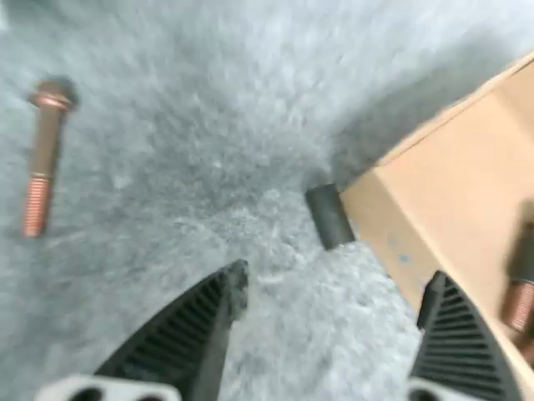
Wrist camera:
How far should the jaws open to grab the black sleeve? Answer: 1.8 cm.
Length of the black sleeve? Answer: 3.3 cm.
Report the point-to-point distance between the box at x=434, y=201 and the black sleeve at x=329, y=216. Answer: 7.6 cm.
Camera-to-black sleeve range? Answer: 20.2 cm.
